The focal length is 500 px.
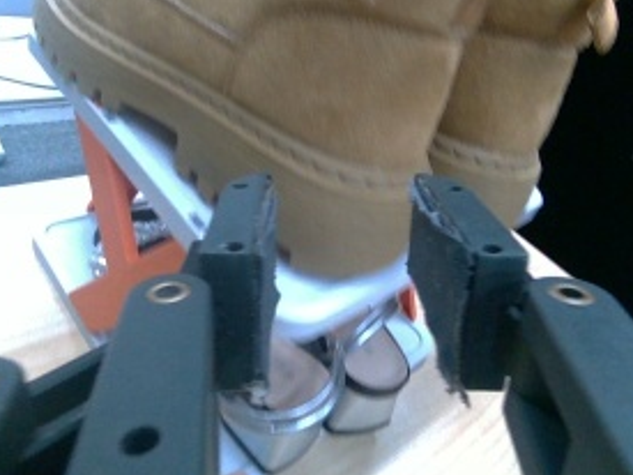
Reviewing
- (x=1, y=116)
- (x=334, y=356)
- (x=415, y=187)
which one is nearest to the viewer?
(x=415, y=187)

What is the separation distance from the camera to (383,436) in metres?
0.359

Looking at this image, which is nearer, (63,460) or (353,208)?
(63,460)

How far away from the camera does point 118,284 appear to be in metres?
0.269

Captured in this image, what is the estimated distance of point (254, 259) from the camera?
0.265ft

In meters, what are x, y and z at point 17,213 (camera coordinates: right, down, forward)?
(-0.242, -0.020, 0.399)

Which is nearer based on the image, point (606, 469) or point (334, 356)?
point (606, 469)

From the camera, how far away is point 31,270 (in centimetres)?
36.4

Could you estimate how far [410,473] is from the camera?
0.343 meters

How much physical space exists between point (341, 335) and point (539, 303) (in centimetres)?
23.5

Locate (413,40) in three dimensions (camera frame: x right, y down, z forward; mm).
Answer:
(33, -67, 167)

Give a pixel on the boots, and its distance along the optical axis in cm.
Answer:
(307, 74), 17.6 cm

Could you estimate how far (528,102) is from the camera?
0.226 meters

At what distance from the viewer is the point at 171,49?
0.207m

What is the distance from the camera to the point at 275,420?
25.4 cm

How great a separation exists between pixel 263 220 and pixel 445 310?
0.122 ft

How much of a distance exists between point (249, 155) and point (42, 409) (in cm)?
14.0

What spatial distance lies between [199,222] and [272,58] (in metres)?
0.071
